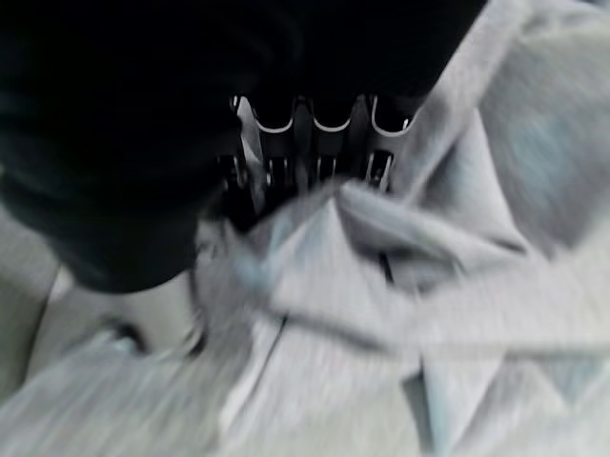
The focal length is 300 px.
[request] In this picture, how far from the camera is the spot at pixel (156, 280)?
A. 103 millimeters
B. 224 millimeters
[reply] A. 103 millimeters
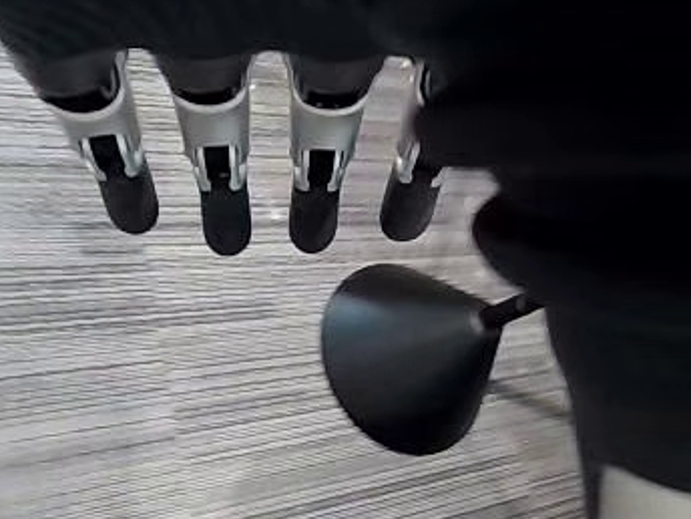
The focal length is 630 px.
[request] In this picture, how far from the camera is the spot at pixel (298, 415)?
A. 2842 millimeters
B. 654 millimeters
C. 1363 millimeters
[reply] B. 654 millimeters
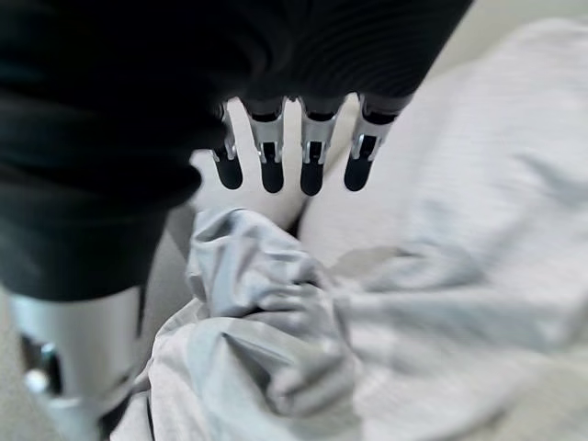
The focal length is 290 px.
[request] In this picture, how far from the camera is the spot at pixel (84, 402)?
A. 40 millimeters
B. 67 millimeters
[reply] B. 67 millimeters
